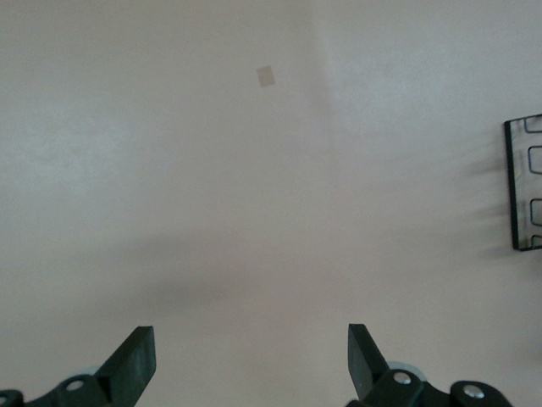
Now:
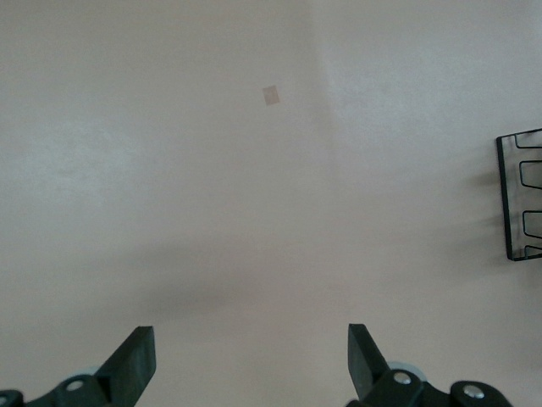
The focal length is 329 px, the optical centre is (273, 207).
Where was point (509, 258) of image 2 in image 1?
[515, 248]
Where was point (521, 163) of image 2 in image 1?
[530, 148]
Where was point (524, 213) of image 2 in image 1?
[532, 201]
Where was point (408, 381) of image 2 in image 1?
on the gripper
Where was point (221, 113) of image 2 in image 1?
[212, 95]
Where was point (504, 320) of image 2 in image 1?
[509, 313]
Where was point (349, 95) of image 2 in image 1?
[349, 76]
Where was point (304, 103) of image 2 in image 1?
[301, 84]
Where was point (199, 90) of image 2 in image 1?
[188, 70]
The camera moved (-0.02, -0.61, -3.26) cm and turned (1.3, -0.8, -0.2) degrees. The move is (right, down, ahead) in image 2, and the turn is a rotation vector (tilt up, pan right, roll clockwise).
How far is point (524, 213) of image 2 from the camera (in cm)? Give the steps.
In image 1: (532, 201)
Lens distortion: small
Corrected for the turn = (532, 201) rotated by (-1.3, 0.8, 0.2) degrees = (539, 209)
Parallax in x = 539 - 524 = 15 px
Pixels from centre = 539 - 273 = 266 px
Depth = (focal length * move right - pixels from centre * move ahead) / parallax = (329 * (-0.02) - 266 * (-3.26)) / 15 = (-6.58 - (-867.16)) / 15 = 860.58 / 15 = 57.4 cm
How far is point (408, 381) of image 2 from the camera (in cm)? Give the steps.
In image 1: it moves with the camera, so can't triangulate
Depth by eye: about 10.1 cm
